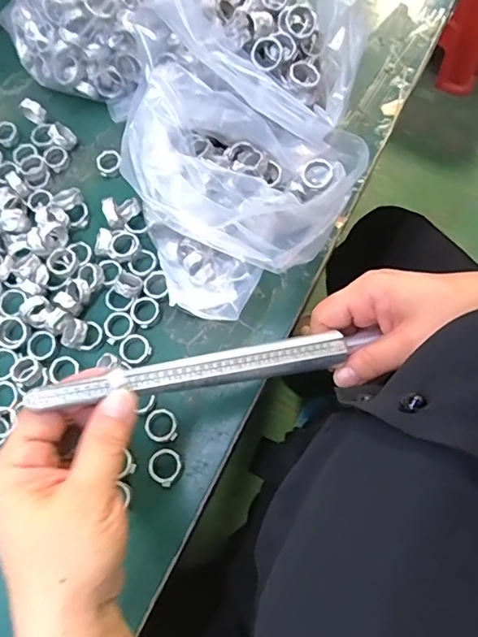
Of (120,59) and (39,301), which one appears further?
(120,59)

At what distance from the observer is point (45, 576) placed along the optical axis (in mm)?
213

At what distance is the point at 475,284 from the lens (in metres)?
0.299

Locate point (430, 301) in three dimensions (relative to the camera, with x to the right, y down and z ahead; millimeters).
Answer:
(112, -10, 293)

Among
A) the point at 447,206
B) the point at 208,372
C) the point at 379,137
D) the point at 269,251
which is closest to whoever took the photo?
the point at 208,372

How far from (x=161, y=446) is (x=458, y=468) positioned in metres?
0.196

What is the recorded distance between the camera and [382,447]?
0.211 m

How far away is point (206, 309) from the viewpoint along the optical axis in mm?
342

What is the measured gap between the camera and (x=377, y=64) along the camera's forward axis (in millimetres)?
411

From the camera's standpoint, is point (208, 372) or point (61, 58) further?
point (61, 58)

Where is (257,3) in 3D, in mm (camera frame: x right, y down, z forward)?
(13, -221, 350)

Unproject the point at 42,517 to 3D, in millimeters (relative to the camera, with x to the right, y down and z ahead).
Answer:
(-86, 88, 219)

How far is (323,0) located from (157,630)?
0.491 metres

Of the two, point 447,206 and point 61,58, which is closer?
point 61,58

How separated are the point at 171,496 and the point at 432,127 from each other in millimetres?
1210

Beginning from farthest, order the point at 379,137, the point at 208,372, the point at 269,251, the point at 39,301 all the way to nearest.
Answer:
the point at 379,137, the point at 39,301, the point at 269,251, the point at 208,372

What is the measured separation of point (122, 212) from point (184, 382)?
164 millimetres

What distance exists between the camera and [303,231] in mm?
311

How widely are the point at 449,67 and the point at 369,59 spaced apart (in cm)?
100.0

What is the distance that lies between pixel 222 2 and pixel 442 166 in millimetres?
991

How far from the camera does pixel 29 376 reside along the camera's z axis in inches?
13.39

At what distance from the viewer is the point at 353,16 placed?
33.4 cm

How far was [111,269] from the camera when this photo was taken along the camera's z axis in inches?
14.59
